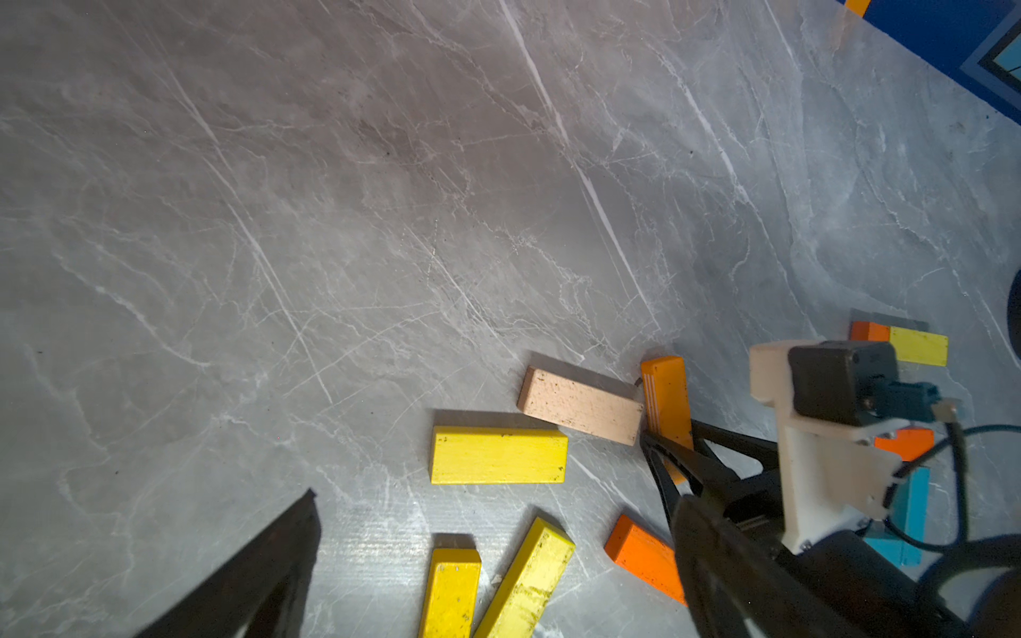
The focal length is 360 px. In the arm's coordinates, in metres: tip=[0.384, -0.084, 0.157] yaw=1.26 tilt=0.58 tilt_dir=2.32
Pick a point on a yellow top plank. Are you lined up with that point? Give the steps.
Yellow top plank: pixel (512, 616)
Where the gripper would land: (433, 404)
Offset right in the image ≈ 0.050 m
Offset up in the image ≈ -0.130 m
Image right, in the arm's axes = (cos(yaw), sin(yaw)) = (cos(1.26), sin(1.26)) = (0.306, 0.952)
Image up, in the arm's axes = (-sin(yaw), cos(yaw)) = (-0.952, 0.306)
Move = offset right · image right + offset up · image up = 0.050 · (0.306, 0.952) + (-0.130) · (-0.952, 0.306) = (0.139, 0.008) m
Goal = tip + move = (0.384, -0.084) + (0.139, 0.008) = (0.523, -0.076) m
Distance to move = √(0.139² + 0.008²) = 0.139 m
Lined up (within 0.02 m)? 0.139 ≥ 0.02, so no
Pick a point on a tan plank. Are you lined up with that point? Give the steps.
Tan plank: pixel (554, 400)
Where the gripper would land: (433, 404)
Offset right in the image ≈ 0.078 m
Offset up in the image ≈ 0.001 m
Image right, in the arm's axes = (cos(yaw), sin(yaw)) = (cos(1.26), sin(1.26)) = (0.306, 0.952)
Image up, in the arm's axes = (-sin(yaw), cos(yaw)) = (-0.952, 0.306)
Move = offset right · image right + offset up · image up = 0.078 · (0.306, 0.952) + 0.001 · (-0.952, 0.306) = (0.023, 0.075) m
Goal = tip + move = (0.384, -0.084) + (0.023, 0.075) = (0.407, -0.009) m
Distance to move = √(0.023² + 0.075²) = 0.078 m
Lined up (within 0.02 m)? 0.078 ≥ 0.02, so no
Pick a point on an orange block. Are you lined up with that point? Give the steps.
Orange block: pixel (636, 550)
Where the gripper would land: (433, 404)
Offset right in the image ≈ 0.144 m
Offset up in the image ≈ -0.104 m
Image right, in the arm's axes = (cos(yaw), sin(yaw)) = (cos(1.26), sin(1.26)) = (0.306, 0.952)
Image up, in the arm's axes = (-sin(yaw), cos(yaw)) = (-0.952, 0.306)
Move = offset right · image right + offset up · image up = 0.144 · (0.306, 0.952) + (-0.104) · (-0.952, 0.306) = (0.143, 0.105) m
Goal = tip + move = (0.384, -0.084) + (0.143, 0.105) = (0.527, 0.021) m
Distance to move = √(0.143² + 0.105²) = 0.177 m
Lined up (within 0.02 m)? 0.177 ≥ 0.02, so no
